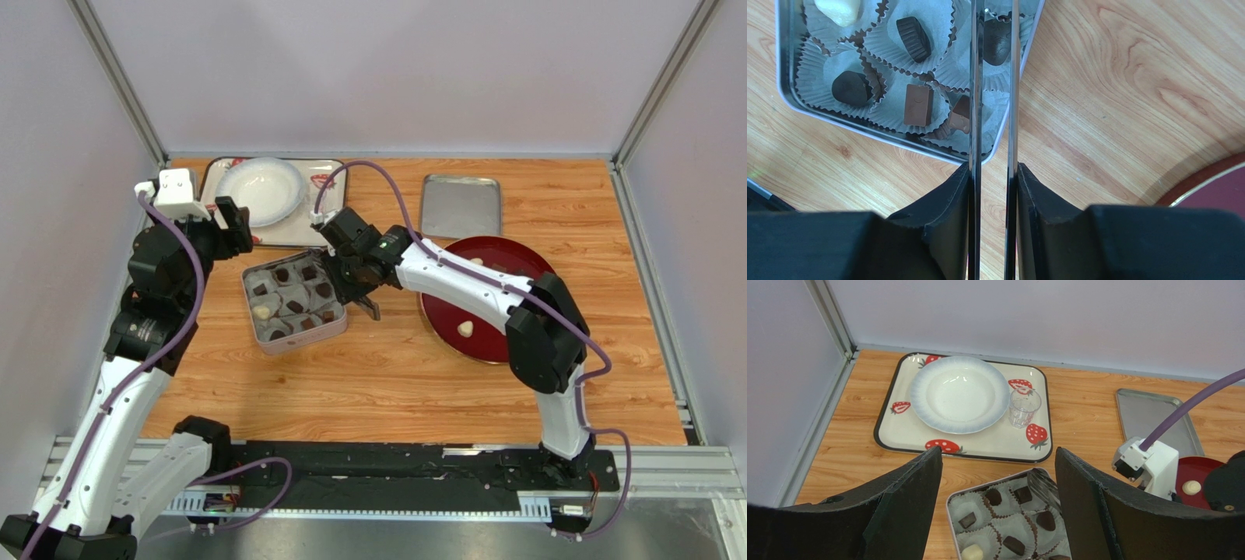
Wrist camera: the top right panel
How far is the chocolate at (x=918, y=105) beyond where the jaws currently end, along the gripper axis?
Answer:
3.2 in
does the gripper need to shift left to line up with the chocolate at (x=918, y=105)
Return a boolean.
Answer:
True
